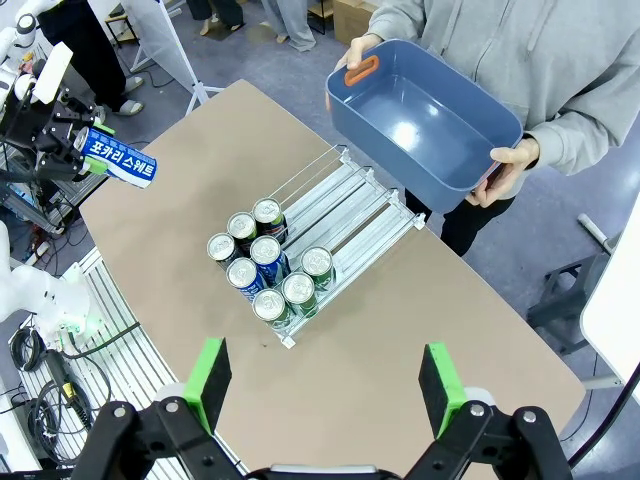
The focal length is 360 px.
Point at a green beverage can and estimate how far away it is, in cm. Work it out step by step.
Position in the image: (316, 257)
Edges: (304, 271), (333, 265)
Apparent size = √((333 − 304)² + (271 − 265)²) = 30 px
Real size ≈ 4.8 cm
Depth = focal length × real size / apparent size = 360 × 4.8 / 30 = 57.6 cm
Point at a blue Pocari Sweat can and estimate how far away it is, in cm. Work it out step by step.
Position in the image: (267, 254)
Edges: (258, 267), (283, 252)
Apparent size = √((283 − 258)² + (267 − 252)²) = 29 px
Real size ≈ 4.8 cm
Depth = focal length × real size / apparent size = 360 × 4.8 / 29 = 59.6 cm
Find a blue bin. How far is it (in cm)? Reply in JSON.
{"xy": [416, 115], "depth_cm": 60.5}
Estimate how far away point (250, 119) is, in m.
0.885
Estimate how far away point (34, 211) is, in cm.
157.7
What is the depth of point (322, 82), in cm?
205.3
